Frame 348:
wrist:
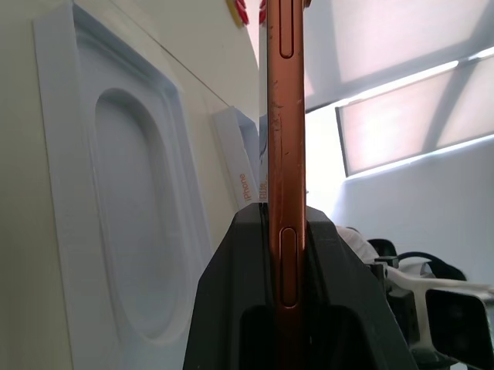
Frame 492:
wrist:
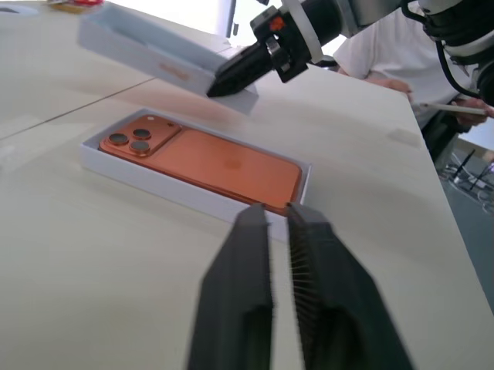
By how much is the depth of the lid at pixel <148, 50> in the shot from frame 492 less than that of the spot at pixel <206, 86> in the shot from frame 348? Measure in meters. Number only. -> 0.099
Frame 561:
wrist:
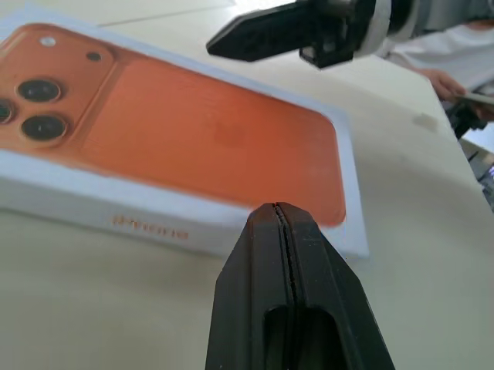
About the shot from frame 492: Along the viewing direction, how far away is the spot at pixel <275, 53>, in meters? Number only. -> 0.277
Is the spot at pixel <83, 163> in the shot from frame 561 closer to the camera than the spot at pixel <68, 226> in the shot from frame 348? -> Yes
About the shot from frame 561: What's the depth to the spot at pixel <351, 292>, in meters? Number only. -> 0.061
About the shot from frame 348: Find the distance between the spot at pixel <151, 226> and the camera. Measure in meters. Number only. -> 0.194
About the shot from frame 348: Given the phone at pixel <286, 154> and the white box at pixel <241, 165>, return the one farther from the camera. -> white box
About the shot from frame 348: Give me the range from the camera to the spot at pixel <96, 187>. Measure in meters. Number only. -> 0.148
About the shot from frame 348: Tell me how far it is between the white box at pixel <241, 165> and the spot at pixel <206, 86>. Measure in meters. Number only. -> 0.113
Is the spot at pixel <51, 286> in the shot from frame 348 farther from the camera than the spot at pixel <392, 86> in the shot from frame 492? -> No
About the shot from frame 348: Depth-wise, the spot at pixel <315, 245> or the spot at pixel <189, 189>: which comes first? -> spot at pixel <315, 245>
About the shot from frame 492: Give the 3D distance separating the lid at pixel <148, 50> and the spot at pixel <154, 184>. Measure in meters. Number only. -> 0.145
